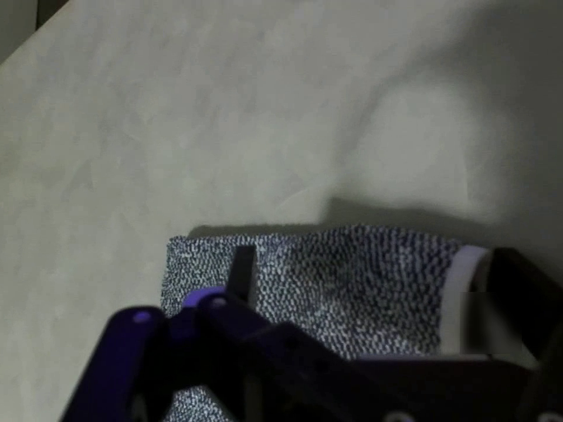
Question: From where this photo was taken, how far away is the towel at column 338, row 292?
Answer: 7.8 inches

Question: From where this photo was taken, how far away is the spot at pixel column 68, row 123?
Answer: 17.8 inches

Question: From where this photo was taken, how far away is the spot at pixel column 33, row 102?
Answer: 20.7 inches

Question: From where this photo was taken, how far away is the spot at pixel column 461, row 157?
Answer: 7.4 inches

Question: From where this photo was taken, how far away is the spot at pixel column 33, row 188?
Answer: 19.4 inches

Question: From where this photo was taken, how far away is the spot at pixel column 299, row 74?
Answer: 10.0 inches

